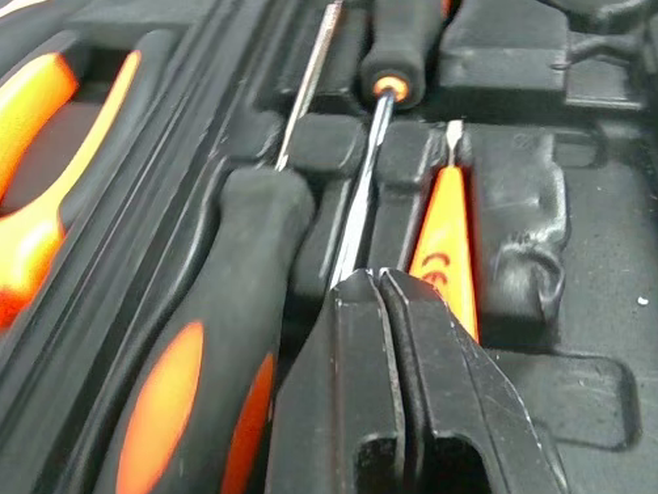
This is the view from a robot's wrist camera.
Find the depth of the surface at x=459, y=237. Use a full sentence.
The depth of the surface at x=459, y=237 is 10.7 cm.
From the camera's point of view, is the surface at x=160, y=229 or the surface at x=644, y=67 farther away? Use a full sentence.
Between the surface at x=644, y=67 and the surface at x=160, y=229, the more distant from the lens is the surface at x=644, y=67.
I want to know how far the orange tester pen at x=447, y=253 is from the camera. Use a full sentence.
The range from the camera to the orange tester pen at x=447, y=253 is 10.5 cm.
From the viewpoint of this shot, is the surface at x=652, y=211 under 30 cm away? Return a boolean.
true
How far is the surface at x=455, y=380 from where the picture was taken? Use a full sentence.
The surface at x=455, y=380 has a depth from the camera of 8.2 cm.
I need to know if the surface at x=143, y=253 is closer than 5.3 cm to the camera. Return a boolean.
false
